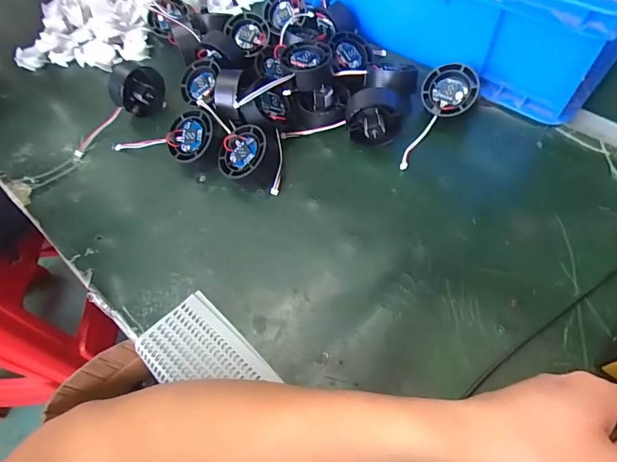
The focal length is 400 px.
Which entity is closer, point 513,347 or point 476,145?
point 513,347

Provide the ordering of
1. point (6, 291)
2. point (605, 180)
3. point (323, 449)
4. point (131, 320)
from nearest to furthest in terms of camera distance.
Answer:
1. point (323, 449)
2. point (131, 320)
3. point (605, 180)
4. point (6, 291)

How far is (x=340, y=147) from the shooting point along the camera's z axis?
0.41m

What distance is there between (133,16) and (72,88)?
0.12 meters

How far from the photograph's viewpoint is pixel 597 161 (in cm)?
36.8

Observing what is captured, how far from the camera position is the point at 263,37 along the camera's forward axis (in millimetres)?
471

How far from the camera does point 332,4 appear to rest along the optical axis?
44.7 cm

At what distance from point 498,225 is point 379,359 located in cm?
15.7

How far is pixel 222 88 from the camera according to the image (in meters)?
0.39

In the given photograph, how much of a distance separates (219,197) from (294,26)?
0.23 metres

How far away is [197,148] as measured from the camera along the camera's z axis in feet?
1.26

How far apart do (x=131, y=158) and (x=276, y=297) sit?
0.23 metres

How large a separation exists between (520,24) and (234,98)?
0.27 meters

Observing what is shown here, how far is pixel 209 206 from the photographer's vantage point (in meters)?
0.38

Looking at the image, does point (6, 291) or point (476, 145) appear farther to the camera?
point (6, 291)

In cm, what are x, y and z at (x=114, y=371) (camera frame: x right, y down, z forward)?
(-40.4, 29.1, 83.6)

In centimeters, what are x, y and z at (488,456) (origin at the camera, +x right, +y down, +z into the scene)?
(8.6, 10.8, 19.2)

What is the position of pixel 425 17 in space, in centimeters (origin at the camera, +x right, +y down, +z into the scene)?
(12.2, -22.2, 41.7)

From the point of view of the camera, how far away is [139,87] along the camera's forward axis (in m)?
0.42

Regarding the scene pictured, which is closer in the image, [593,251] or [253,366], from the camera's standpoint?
[253,366]

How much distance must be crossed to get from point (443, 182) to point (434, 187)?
1.1 centimetres

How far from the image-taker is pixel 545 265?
12.70 inches

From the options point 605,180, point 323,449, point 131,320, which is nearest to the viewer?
point 323,449
